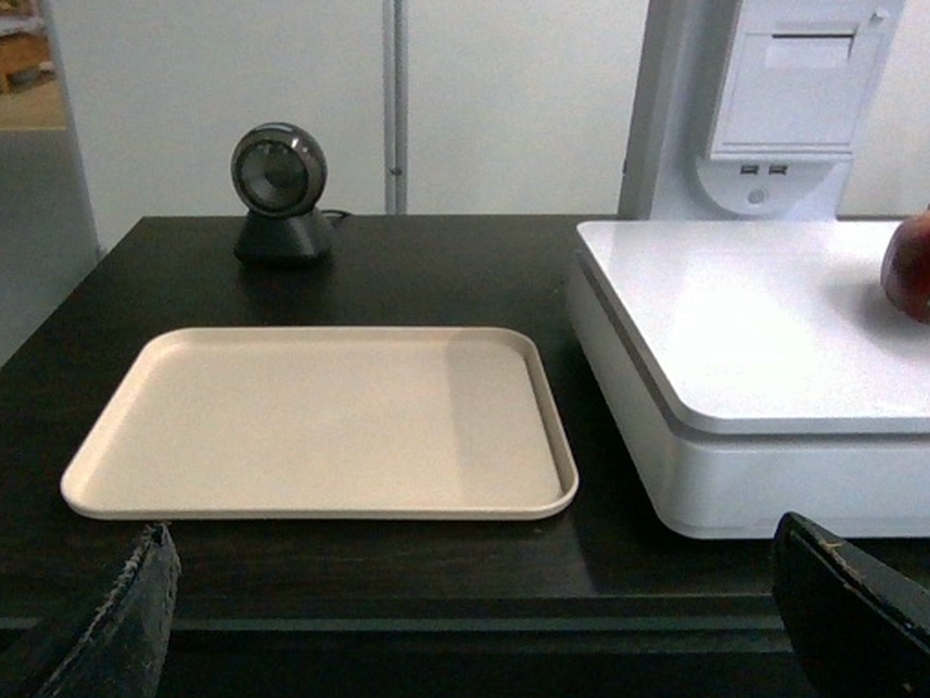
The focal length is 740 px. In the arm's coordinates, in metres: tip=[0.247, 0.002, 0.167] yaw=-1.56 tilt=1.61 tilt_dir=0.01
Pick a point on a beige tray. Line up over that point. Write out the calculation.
Beige tray: pixel (324, 425)
Where the gripper would land: below the picture
Offset right in the picture ~ -0.059 m
Offset up in the picture ~ 0.341 m
Picture right, in the arm's axes = (cos(yaw), sin(yaw)) = (cos(-1.56), sin(-1.56)) = (0.011, -1.000)
Picture up, in the arm's axes = (-sin(yaw), cos(yaw)) = (1.000, 0.011)
Move = offset right * picture right + offset up * picture up = -0.059 * (0.011, -1.000) + 0.341 * (1.000, 0.011) = (0.340, 0.063) m
Target = tip + move = (0.247, 0.002) + (0.340, 0.063) = (0.587, 0.065) m
Distance to move = sqrt(0.340**2 + 0.063**2) = 0.346 m
Already lined up (within 0.02 m)? 0.346 >= 0.02, so no
